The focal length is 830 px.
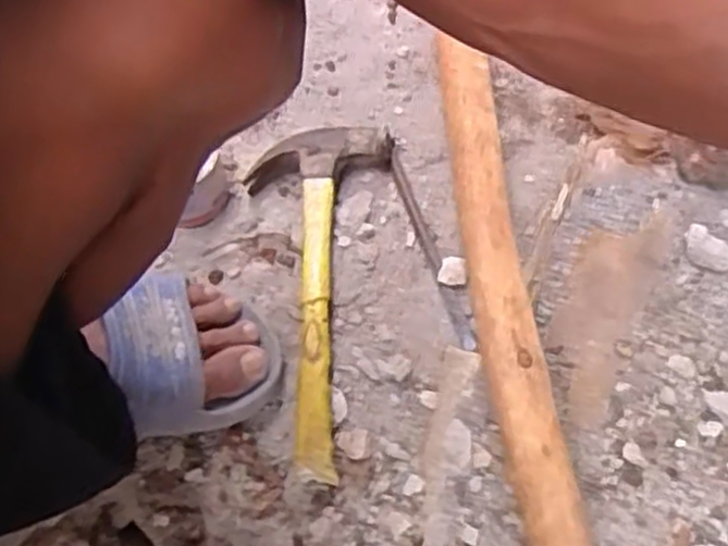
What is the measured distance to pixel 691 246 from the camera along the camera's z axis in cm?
58.9

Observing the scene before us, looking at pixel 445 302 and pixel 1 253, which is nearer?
pixel 1 253

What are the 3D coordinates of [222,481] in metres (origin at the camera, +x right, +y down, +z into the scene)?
(-0.103, 0.152, 0.599)

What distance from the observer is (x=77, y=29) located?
0.753 ft

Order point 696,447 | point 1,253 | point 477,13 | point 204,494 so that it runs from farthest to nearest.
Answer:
1. point 204,494
2. point 696,447
3. point 1,253
4. point 477,13

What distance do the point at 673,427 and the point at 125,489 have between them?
38.7 cm

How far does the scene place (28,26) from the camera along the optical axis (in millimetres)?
233

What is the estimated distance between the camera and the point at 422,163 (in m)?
0.67

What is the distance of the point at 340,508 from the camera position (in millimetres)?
574

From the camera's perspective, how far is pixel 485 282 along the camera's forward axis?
554 mm

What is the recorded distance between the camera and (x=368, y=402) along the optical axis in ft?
1.96

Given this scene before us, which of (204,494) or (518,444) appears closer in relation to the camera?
(518,444)

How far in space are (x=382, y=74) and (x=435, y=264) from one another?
199 mm

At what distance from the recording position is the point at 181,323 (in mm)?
592

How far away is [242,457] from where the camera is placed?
596mm

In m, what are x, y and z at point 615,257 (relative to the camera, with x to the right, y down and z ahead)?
(0.172, -0.011, 0.579)

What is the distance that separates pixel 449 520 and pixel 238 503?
0.494ft

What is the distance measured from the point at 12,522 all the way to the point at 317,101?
44.3 centimetres

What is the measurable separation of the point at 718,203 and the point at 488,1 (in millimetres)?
403

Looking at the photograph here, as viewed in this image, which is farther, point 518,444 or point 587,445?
point 587,445

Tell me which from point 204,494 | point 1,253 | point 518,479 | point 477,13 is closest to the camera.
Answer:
point 477,13

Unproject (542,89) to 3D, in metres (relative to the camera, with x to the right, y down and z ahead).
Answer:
(0.144, -0.148, 0.677)

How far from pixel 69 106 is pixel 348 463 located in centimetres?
39.1
